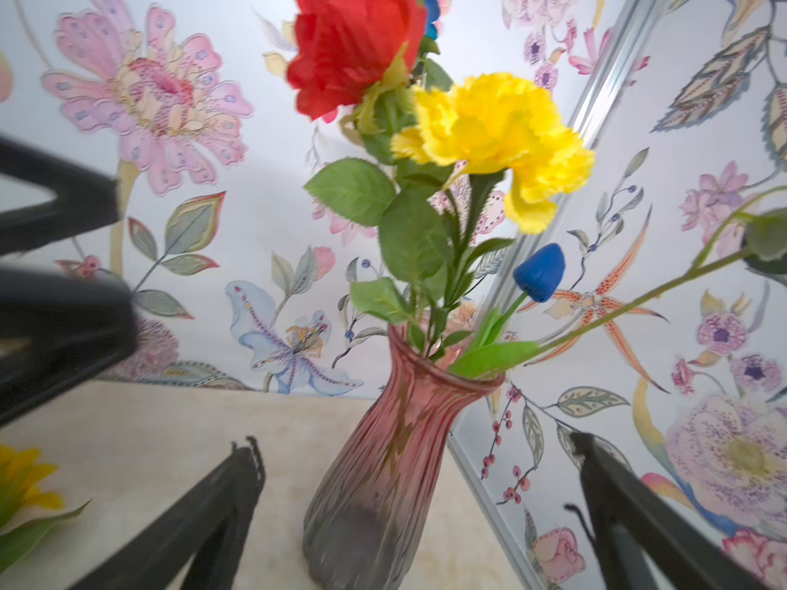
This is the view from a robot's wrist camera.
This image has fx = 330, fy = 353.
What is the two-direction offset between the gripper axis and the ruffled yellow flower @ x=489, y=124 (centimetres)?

You'd move 2 cm right and 8 cm up.

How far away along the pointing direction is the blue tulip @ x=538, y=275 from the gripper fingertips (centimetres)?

The blue tulip @ x=538, y=275: 17 cm.

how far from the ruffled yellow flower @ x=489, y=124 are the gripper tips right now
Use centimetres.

It's 11 cm.

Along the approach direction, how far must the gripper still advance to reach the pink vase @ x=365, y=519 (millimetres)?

Roughly 92 mm.

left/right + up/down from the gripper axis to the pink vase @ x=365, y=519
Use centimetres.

You'd move 4 cm left and 18 cm down.

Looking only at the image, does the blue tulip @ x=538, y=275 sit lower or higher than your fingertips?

In the image, the blue tulip @ x=538, y=275 appears higher than the fingertips.

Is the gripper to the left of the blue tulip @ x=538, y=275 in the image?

Yes

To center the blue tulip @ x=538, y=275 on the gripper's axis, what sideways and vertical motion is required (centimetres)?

You'd move 9 cm right and 2 cm down.

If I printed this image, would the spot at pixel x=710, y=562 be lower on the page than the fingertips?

Yes.

